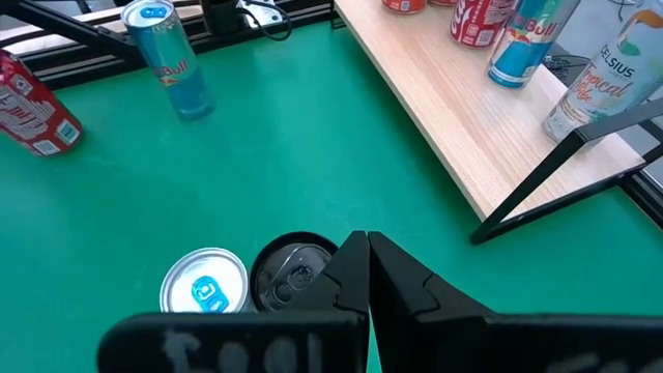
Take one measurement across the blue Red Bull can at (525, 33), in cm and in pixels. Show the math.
Real size ≈ 5.1 cm
Edge pixels: (507, 22), (548, 48)
Apparent size = √((548 - 507)² + (48 - 22)²) = 49 px
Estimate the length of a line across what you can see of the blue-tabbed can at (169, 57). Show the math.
Real size ≈ 4.9 cm
Edge pixels: (151, 68), (191, 46)
Apparent size = √((191 - 151)² + (68 - 46)²) = 46 px
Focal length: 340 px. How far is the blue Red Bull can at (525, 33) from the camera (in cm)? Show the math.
Distance = focal length × real size / apparent size = 340 × 5.1 / 49 = 35.4 cm
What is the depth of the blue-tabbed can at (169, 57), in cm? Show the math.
Distance = focal length × real size / apparent size = 340 × 4.9 / 46 = 36.2 cm
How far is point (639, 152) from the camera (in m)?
0.38
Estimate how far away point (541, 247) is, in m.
0.36
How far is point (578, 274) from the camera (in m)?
0.34
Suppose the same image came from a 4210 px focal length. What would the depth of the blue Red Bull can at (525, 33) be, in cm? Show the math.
Distance = focal length × real size / apparent size = 4210 × 5.1 / 49 = 438.2 cm
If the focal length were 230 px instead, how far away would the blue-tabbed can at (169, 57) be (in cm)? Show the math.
Distance = focal length × real size / apparent size = 230 × 4.9 / 46 = 24.5 cm
